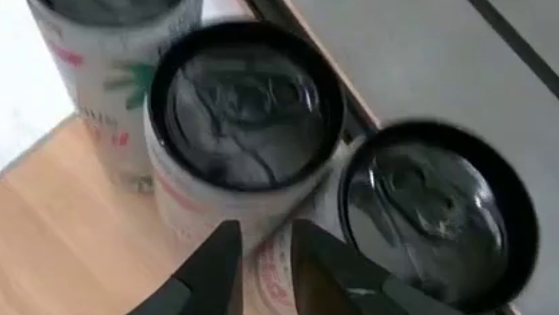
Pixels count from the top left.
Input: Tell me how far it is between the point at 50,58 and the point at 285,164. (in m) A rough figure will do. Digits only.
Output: 0.29
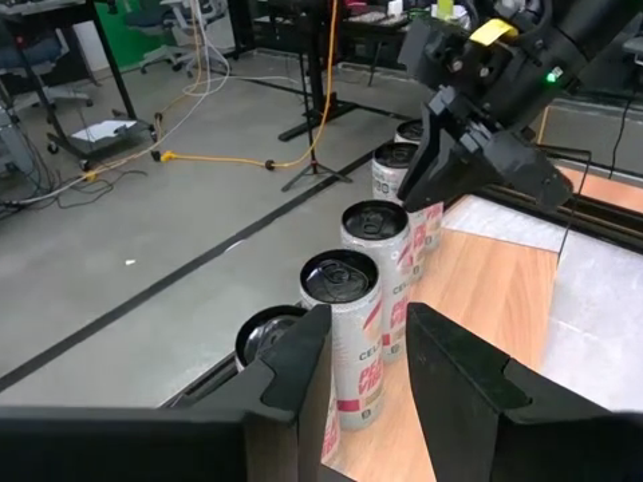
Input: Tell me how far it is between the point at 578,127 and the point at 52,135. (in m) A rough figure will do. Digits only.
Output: 3.54
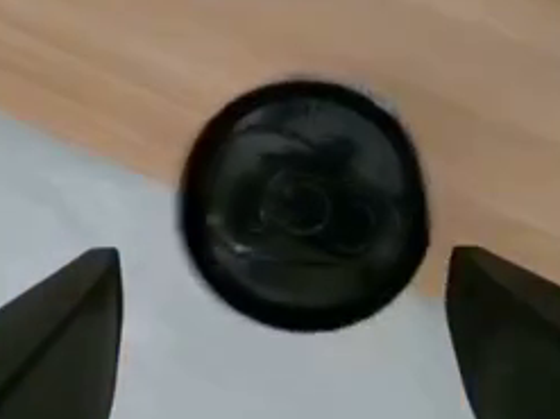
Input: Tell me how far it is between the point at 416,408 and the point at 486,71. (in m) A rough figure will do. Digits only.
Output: 0.17
